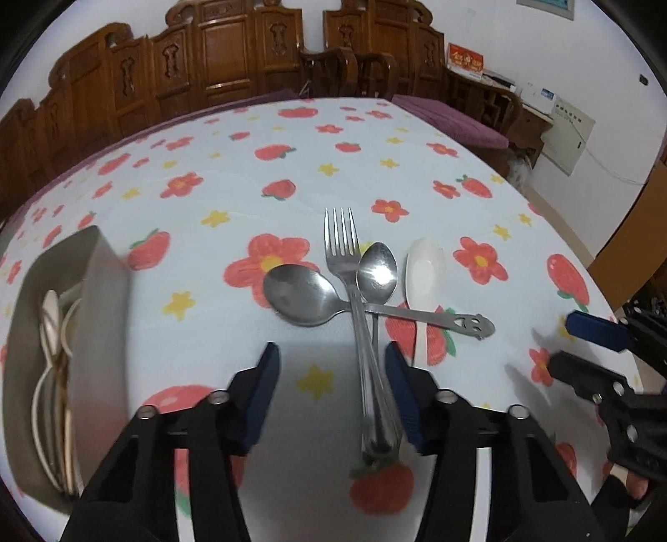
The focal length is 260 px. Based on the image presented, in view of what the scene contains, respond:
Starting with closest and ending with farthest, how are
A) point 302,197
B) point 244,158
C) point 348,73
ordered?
1. point 302,197
2. point 244,158
3. point 348,73

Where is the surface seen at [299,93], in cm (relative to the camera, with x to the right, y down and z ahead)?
(-14.1, -80.2, 85.6)

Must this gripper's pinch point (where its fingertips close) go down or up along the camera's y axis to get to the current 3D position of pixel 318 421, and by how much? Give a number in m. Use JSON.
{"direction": "down", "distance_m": 0.041}

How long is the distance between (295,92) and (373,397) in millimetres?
1190

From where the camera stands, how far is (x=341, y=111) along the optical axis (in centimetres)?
42.3

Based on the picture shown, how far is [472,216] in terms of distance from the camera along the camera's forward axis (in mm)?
243

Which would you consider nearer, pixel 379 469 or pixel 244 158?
pixel 379 469

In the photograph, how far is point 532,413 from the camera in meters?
0.12

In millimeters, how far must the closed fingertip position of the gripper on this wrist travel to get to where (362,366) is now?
26

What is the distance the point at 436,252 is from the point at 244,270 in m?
0.14

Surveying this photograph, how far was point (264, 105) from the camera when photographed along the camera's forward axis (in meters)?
0.45

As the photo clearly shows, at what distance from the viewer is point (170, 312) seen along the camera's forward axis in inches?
6.22

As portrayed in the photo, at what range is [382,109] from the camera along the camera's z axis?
1.510 feet

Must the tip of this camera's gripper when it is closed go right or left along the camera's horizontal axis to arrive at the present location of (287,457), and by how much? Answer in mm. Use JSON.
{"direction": "left", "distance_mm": 24}

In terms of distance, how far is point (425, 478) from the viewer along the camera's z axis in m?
0.11

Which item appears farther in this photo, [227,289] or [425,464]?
[227,289]

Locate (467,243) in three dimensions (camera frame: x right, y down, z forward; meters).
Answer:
(0.127, -0.038, 0.216)

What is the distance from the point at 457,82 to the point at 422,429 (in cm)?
154.4

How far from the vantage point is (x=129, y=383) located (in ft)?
0.41

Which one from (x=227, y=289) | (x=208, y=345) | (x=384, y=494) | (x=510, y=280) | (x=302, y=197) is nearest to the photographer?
(x=384, y=494)

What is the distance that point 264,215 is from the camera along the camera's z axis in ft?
0.72

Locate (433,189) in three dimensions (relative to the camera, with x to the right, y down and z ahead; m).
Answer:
(0.116, -0.108, 0.266)

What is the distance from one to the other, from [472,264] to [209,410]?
8.54 inches

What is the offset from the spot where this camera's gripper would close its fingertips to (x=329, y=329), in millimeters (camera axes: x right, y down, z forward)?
(-2, -6, 30)

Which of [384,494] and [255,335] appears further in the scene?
[255,335]

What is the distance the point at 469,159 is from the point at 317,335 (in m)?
0.38

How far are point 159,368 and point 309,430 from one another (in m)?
0.10
